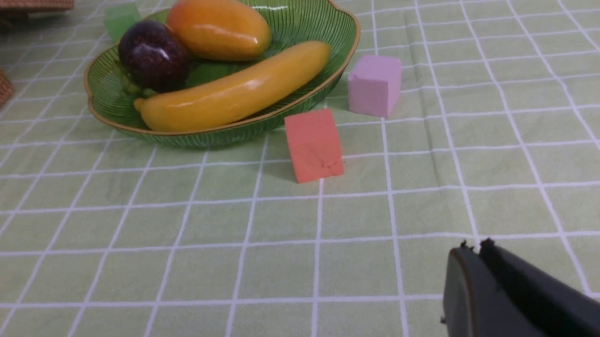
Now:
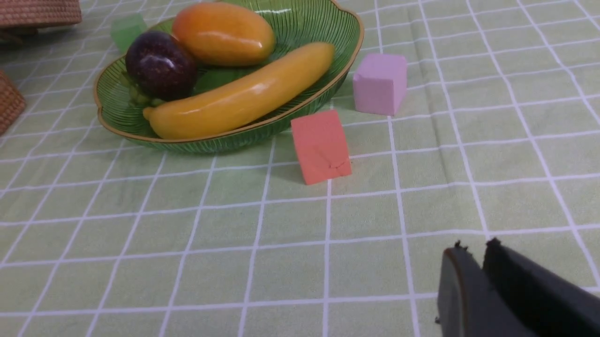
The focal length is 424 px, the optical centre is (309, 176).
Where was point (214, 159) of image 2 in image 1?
[206, 154]
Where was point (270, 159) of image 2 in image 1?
[262, 156]
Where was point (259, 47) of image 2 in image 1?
[255, 42]
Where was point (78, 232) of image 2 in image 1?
[64, 223]
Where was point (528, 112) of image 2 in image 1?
[520, 120]
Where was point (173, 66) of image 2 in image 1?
[167, 56]
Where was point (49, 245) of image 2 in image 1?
[34, 235]
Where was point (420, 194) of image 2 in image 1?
[412, 196]
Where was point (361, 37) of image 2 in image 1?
[357, 38]
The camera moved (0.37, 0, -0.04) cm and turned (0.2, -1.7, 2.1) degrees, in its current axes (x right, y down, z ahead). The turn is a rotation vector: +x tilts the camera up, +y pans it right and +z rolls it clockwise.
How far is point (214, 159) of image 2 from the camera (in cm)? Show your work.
In image 1: (206, 154)
Lens distortion: small
With the camera's turn undone = (206, 154) rotated by (-0.2, 1.7, -2.1) degrees = (219, 159)
Parallax in x = 219 - 214 = 5 px, too small to triangulate
Estimated depth ≈ 35.3 cm
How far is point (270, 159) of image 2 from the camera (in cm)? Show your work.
In image 1: (262, 156)
Lens distortion: small
With the camera's turn undone = (262, 156) rotated by (-0.2, 1.7, -2.1) degrees = (274, 159)
Parallax in x = 274 - 270 = 4 px, too small to triangulate
Estimated depth ≈ 33.9 cm
